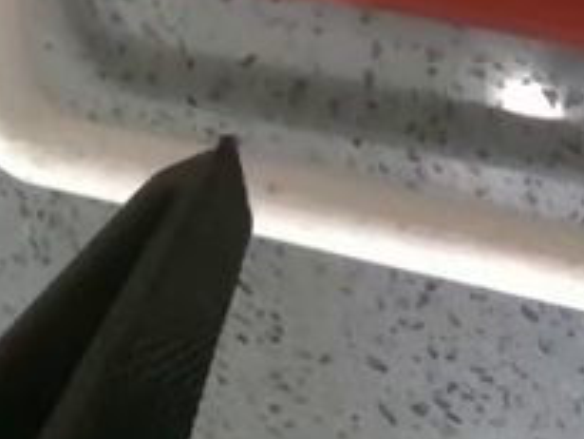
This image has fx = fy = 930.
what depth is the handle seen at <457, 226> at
Approx. 15.5 cm
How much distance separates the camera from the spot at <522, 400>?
Approx. 19.7 cm
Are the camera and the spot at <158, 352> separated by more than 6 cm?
Yep
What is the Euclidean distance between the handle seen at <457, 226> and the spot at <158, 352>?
Approx. 6.6 cm
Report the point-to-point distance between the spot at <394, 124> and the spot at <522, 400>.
Approx. 6.7 cm
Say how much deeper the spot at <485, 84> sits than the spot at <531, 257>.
Approx. 2.4 cm
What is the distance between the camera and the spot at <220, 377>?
Approx. 22.8 cm
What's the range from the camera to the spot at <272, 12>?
Approx. 18.3 cm
